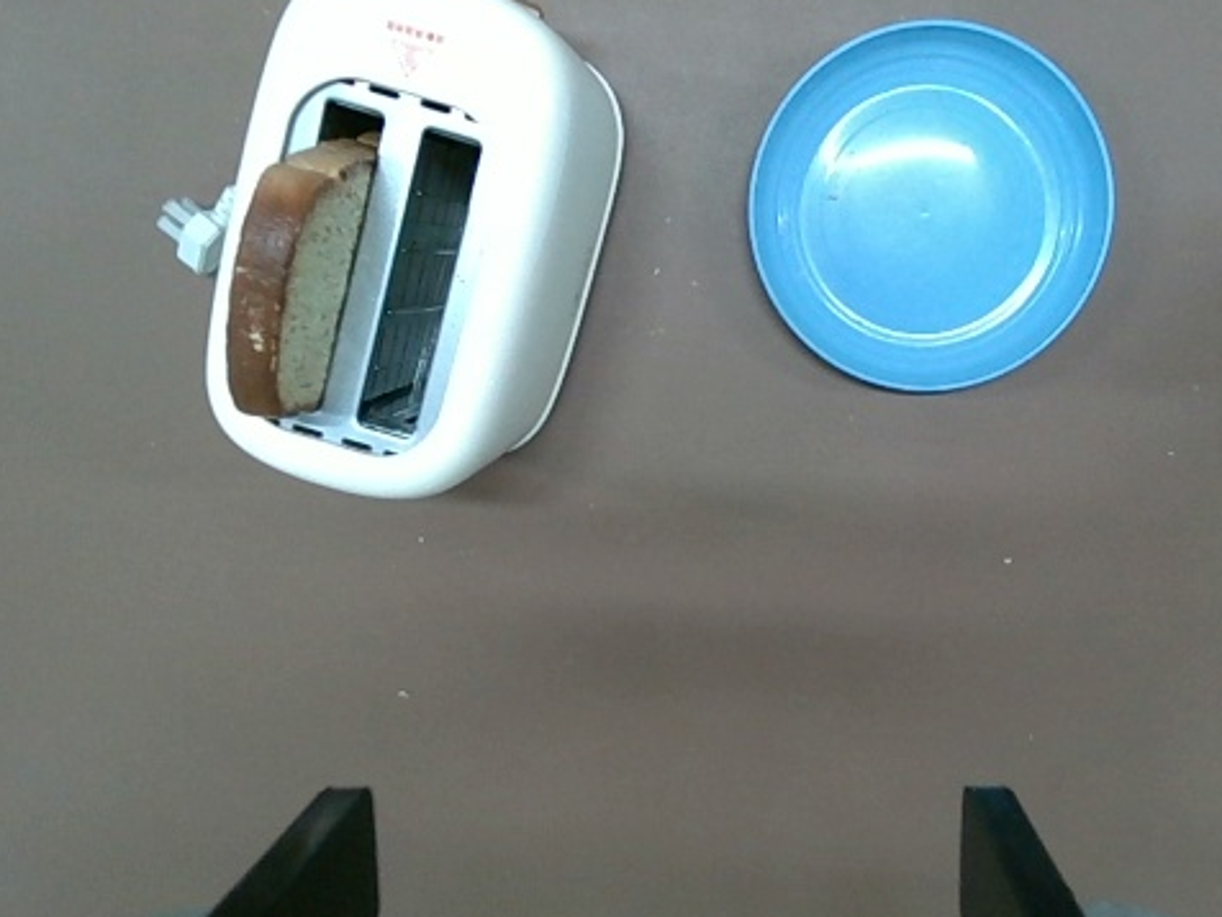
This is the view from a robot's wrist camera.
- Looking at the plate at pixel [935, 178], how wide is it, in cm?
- About 19.7 centimeters.
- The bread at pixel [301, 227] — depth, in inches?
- About 13.9 inches.
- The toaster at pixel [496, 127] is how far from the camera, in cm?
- About 40.4 centimeters.
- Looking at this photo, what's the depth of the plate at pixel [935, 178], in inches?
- About 21.8 inches.
